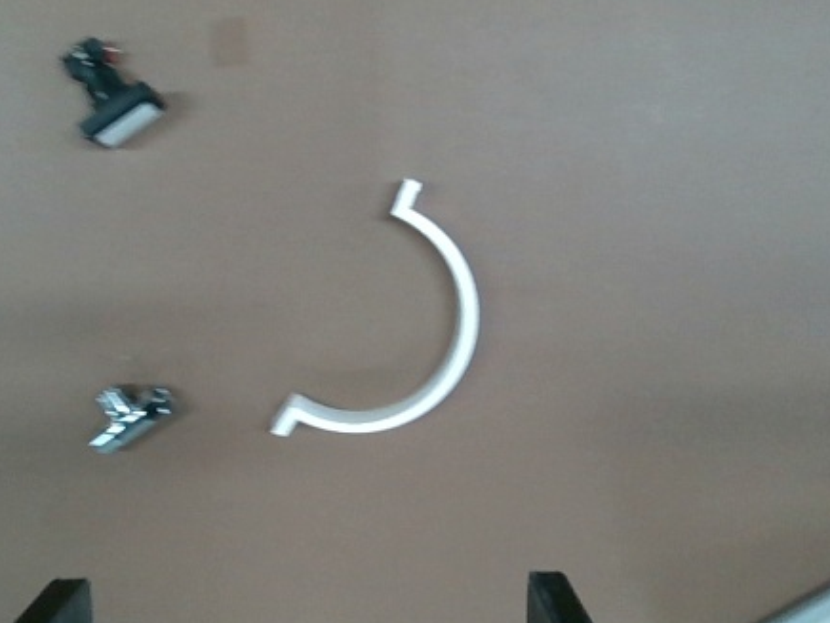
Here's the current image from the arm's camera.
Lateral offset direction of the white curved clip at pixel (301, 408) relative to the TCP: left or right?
Left
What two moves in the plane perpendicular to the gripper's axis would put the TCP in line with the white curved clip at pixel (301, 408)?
30 millimeters left and 33 millimeters down
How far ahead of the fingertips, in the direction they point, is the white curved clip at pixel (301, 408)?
341 millimeters
